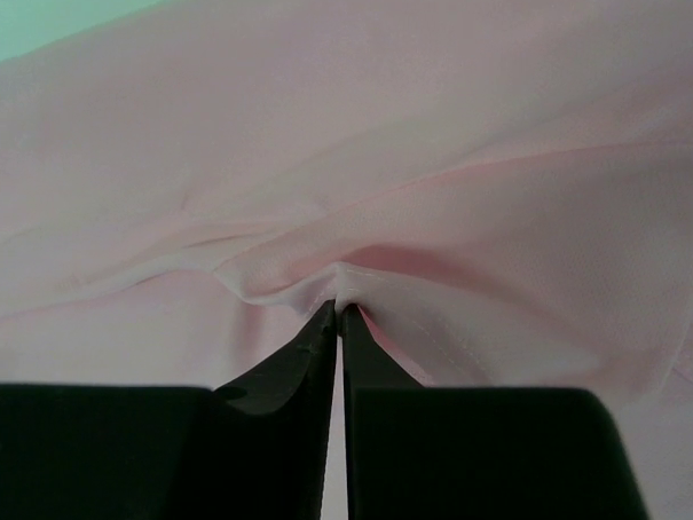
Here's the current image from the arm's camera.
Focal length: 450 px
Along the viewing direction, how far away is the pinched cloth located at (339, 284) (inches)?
6.5 in.
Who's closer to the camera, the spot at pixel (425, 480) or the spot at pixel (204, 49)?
The spot at pixel (425, 480).
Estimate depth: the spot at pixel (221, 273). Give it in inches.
7.2 in.
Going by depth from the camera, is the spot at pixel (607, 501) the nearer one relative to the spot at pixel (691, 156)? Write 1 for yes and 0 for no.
1
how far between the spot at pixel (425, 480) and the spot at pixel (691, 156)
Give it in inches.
6.2 in.
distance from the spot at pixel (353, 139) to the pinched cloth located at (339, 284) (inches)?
2.1 in.
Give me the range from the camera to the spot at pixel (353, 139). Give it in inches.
6.5 in.
